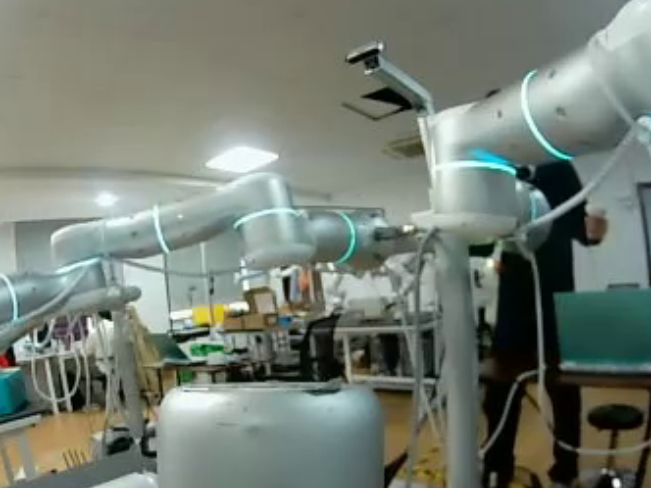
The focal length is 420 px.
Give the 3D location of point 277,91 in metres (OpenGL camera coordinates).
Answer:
(-0.344, 1.222, -3.115)

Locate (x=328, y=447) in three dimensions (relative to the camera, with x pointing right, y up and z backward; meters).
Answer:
(0.001, -0.036, -0.068)

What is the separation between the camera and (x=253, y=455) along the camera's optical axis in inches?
2.53

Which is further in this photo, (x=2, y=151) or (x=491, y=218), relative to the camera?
(x=2, y=151)

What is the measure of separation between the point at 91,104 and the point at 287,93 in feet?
4.91

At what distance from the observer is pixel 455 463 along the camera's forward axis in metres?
0.97

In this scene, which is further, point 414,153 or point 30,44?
point 414,153

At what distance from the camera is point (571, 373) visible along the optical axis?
1089 millimetres

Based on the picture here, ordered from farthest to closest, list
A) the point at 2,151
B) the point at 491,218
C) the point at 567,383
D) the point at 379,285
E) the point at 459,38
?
the point at 379,285, the point at 2,151, the point at 459,38, the point at 567,383, the point at 491,218

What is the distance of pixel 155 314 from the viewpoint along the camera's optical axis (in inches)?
185.57

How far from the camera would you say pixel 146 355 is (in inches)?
95.83

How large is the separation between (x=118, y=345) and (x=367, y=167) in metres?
3.95

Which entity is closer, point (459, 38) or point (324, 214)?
point (324, 214)

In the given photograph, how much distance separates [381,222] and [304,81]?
90.84 inches

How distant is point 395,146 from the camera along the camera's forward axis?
458.7 centimetres

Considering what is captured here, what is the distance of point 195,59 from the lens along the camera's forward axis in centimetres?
245.6

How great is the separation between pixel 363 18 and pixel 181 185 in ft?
10.45

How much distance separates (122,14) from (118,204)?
3.35 meters

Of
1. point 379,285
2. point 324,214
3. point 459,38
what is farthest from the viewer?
point 379,285

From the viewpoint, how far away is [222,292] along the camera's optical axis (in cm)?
512.8

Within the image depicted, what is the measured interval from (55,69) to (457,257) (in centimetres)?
253.4

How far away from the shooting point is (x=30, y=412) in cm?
121.1

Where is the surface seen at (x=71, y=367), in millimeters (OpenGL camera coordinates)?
(-3076, -1381, -4188)
